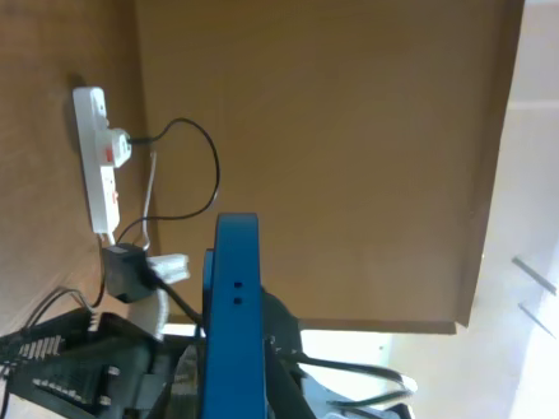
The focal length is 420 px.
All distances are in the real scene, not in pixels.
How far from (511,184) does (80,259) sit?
2.758 metres

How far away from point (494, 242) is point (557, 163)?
1.918 feet

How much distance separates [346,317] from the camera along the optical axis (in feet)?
3.641

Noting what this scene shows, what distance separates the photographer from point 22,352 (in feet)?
0.938

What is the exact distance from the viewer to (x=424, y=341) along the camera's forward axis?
3067 mm

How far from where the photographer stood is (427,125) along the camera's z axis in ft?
3.122

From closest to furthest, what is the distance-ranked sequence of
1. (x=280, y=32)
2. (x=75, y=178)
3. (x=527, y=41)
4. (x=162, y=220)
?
(x=75, y=178), (x=280, y=32), (x=162, y=220), (x=527, y=41)

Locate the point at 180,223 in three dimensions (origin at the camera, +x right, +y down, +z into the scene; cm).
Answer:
(-25.1, 3.5, 102.0)

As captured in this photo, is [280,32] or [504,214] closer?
[280,32]

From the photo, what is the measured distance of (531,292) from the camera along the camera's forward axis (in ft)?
9.594

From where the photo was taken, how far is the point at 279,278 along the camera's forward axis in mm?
1069

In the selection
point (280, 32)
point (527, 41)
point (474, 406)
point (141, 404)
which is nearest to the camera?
point (141, 404)

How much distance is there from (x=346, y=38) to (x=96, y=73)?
52.7 cm

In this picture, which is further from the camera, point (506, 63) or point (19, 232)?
point (506, 63)

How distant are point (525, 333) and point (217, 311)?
3491 millimetres

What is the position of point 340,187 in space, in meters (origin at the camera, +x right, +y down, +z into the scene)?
(0.140, -0.050, 0.991)

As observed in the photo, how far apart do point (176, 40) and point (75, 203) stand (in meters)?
0.519

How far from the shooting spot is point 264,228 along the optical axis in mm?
1022

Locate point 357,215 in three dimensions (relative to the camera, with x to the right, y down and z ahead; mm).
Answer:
(182, 16, 1014)

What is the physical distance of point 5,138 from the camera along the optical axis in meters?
0.367

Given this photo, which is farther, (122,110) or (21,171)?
(122,110)

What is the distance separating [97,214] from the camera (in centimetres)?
57.1

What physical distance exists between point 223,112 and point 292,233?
33.3 centimetres
